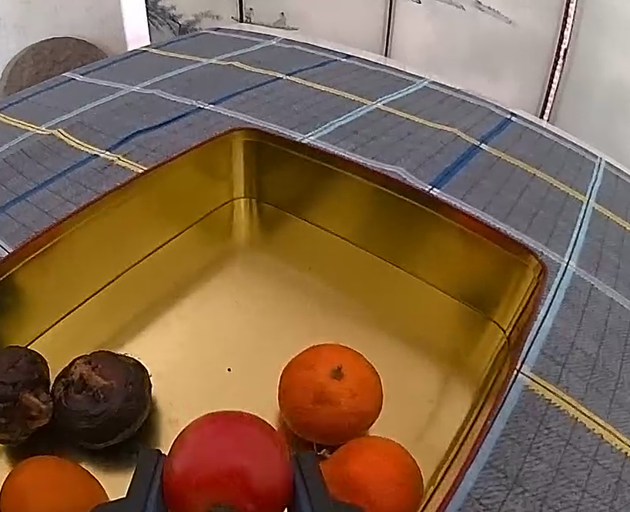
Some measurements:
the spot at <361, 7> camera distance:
42.5 inches
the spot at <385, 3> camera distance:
40.6 inches
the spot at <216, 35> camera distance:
23.5 inches
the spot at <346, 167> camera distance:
9.2 inches
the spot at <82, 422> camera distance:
5.5 inches
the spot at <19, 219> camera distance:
10.2 inches
